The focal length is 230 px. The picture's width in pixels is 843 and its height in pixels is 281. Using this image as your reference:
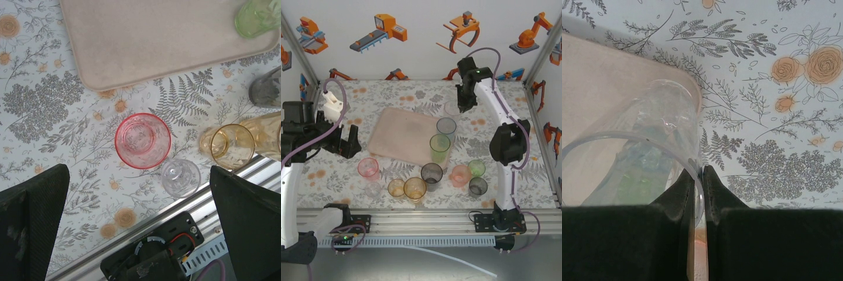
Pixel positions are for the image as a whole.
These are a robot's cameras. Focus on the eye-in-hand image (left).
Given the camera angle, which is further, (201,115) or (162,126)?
(201,115)

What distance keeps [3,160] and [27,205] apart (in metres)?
0.374

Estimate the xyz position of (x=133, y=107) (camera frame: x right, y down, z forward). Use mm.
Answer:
(-14, -61, 425)

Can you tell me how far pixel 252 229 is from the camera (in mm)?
94

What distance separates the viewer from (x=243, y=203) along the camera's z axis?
0.102 meters

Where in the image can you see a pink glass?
[143,141]

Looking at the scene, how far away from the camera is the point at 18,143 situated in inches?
16.13

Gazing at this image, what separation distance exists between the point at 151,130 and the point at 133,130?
0.033 metres

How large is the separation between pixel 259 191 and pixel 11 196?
4.02 inches

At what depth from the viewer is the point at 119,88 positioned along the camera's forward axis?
419 mm

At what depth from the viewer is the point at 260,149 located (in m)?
0.363

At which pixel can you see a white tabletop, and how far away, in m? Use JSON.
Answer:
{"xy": [40, 100], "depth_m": 0.409}

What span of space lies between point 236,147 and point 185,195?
0.430ft

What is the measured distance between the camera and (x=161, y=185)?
0.439 meters

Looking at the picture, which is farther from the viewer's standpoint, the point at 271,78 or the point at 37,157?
the point at 37,157

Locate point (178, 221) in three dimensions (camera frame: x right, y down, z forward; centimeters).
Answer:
(7.3, 15.5, 43.7)

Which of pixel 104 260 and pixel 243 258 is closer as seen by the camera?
pixel 243 258

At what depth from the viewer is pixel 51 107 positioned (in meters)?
0.411

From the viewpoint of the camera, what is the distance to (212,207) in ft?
1.483
